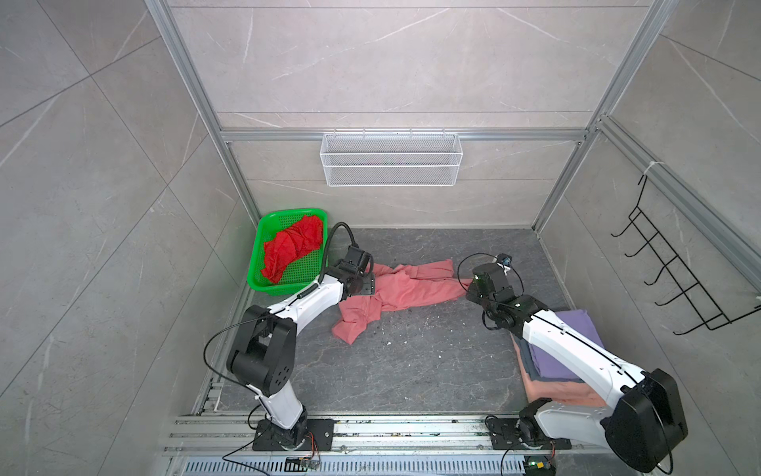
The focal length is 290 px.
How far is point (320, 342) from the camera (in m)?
0.913
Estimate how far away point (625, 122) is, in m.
0.826
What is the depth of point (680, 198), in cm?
64.2
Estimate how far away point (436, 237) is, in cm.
120.5
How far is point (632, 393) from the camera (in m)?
0.411
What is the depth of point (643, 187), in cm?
75.1
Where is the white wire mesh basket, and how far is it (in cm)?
(346, 163), 89.8 cm
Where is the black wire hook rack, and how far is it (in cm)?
(672, 263), 69.2 cm
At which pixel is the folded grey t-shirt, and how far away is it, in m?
(533, 373), 0.802 m
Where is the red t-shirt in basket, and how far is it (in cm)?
(308, 233), 114.7 cm
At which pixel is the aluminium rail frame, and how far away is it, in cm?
(400, 438), 75.3 cm
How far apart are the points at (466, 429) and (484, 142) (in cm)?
86.9
